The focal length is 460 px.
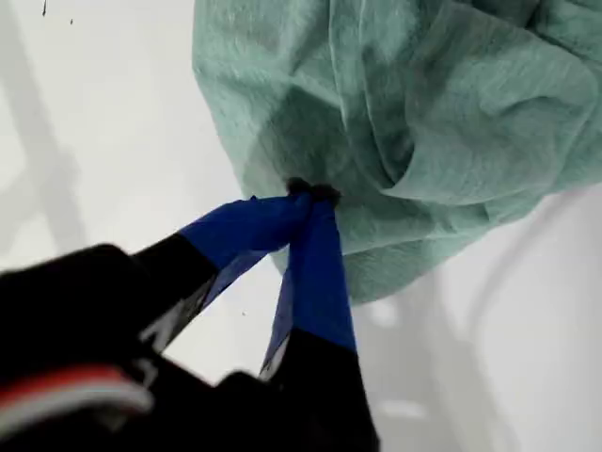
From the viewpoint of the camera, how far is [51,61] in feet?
0.827

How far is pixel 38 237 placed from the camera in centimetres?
30.7

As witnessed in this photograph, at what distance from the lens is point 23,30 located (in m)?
0.253
